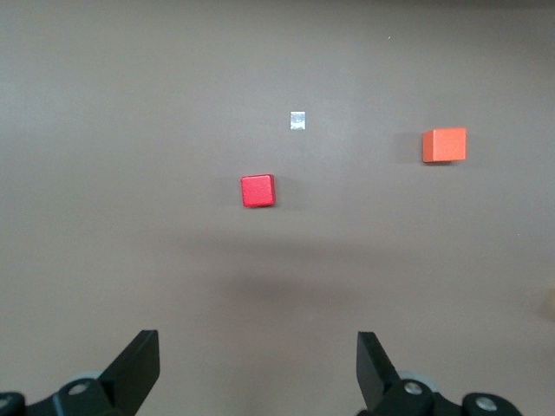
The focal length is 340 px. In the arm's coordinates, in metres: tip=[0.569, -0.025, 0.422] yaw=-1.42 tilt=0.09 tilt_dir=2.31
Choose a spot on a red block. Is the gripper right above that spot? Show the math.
Red block: at (258, 190)
Spot straight below the gripper: (292, 213)
Gap right in the picture ≈ -0.052 m
Gap up in the picture ≈ 0.045 m
Picture right, in the arm's axes = (cos(yaw), sin(yaw)) = (cos(-1.42), sin(-1.42)) = (0.150, -0.989)
Picture up, in the arm's axes = (-sin(yaw), cos(yaw)) = (0.989, 0.150)
Move = gap right × picture right + gap up × picture up = -0.052 × (0.150, -0.989) + 0.045 × (0.989, 0.150) = (0.037, 0.058) m
New position = tip + move = (0.569, -0.025) + (0.037, 0.058) = (0.606, 0.033) m
Distance to move = √(0.037² + 0.058²) = 0.069 m
Lined up (within 0.02 m)? 0.069 ≥ 0.02, so no
